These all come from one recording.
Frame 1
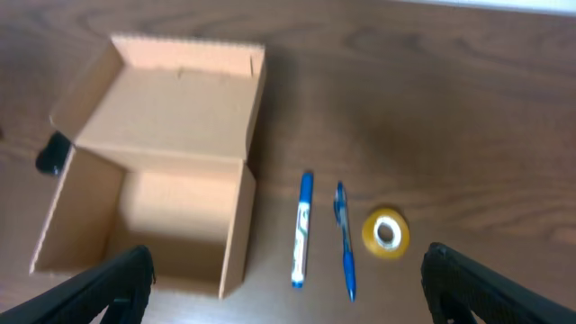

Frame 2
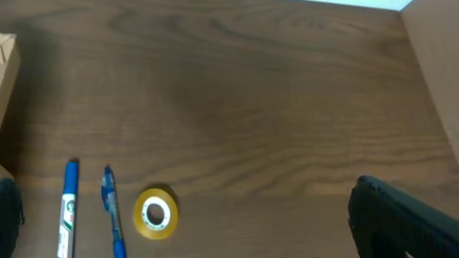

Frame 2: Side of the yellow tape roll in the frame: left.
